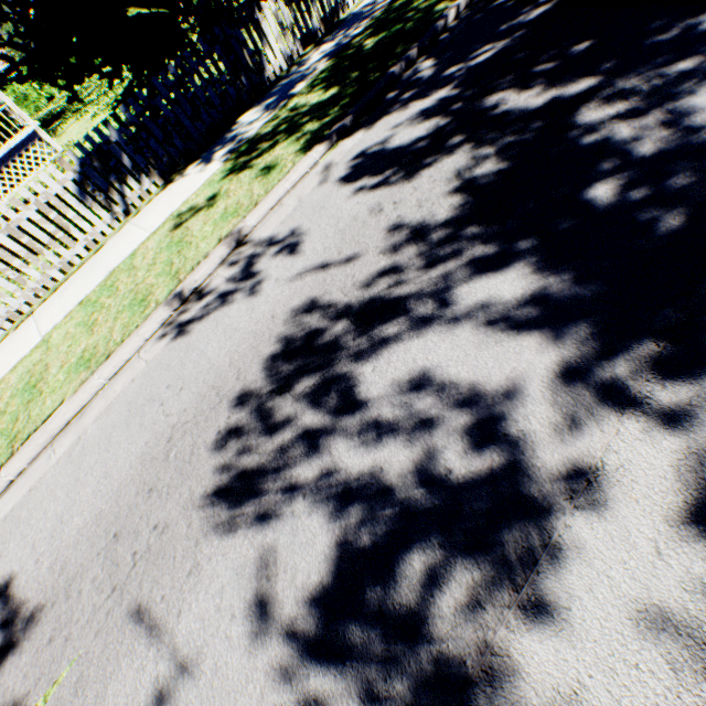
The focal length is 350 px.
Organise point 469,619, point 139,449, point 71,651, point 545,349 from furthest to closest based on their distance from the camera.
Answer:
point 139,449 → point 71,651 → point 545,349 → point 469,619

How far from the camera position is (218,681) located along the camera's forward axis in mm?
2059

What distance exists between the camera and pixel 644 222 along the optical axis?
8.18ft

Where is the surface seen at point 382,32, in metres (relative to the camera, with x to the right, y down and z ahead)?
(0.52, -5.72, 6.30)

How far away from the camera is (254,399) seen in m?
3.10

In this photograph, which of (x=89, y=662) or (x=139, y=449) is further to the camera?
(x=139, y=449)

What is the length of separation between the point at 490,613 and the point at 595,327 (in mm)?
1767

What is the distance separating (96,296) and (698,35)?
7602mm

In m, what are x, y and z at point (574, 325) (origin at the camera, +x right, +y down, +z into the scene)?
(1.45, -0.18, 2.31)

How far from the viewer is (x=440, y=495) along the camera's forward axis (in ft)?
6.89

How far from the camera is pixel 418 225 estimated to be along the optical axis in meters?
3.43

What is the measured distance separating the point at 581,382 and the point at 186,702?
9.84ft

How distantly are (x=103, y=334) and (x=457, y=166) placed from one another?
4.74 metres

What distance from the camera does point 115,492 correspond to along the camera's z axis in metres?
3.19

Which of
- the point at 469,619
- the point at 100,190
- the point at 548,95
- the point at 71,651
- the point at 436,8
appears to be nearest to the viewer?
the point at 469,619

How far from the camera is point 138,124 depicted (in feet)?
20.4

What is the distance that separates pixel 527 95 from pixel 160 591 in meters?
5.69

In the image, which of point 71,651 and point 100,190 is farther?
point 100,190

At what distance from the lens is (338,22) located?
7.71m

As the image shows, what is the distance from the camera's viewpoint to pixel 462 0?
561 cm

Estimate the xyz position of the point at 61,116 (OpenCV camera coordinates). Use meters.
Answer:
(-16.65, -13.50, 20.14)

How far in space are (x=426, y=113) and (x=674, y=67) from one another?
7.89 feet

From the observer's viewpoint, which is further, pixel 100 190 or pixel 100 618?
pixel 100 190
